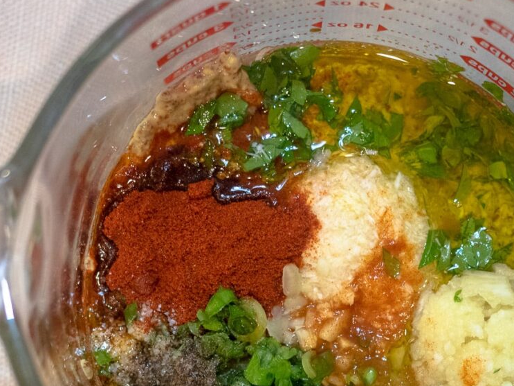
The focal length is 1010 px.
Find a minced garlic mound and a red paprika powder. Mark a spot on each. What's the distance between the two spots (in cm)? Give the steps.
Minced garlic mound: at (489, 344), depth ≈ 23.0 cm
Red paprika powder: at (204, 247), depth ≈ 23.0 cm
Difference in the image plane ≈ 6.8 cm
Depth difference = 23.0 - 23.0 = 0.0 cm
Straight-line distance = √(difference in the image plane² + depth difference²) = √(6.8² + 0.0²) = 6.8 cm
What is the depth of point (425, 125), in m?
0.243
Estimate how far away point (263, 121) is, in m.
0.241
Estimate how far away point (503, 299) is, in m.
0.233
